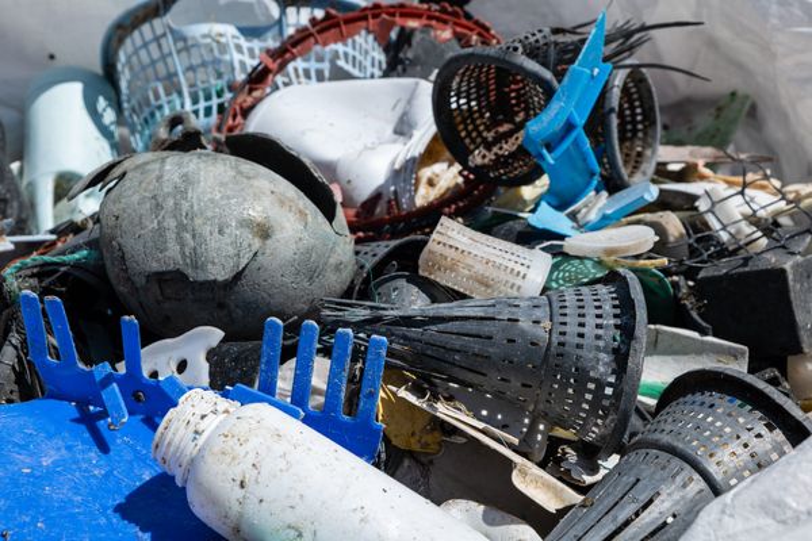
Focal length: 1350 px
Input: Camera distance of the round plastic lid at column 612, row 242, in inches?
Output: 39.8
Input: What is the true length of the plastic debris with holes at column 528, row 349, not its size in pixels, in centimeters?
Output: 20.6
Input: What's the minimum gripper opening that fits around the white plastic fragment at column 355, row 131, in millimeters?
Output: 112
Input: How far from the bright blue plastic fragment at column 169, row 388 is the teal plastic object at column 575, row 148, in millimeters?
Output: 432
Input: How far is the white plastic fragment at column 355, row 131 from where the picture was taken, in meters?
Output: 1.251
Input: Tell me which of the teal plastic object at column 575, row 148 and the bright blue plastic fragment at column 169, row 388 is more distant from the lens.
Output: teal plastic object
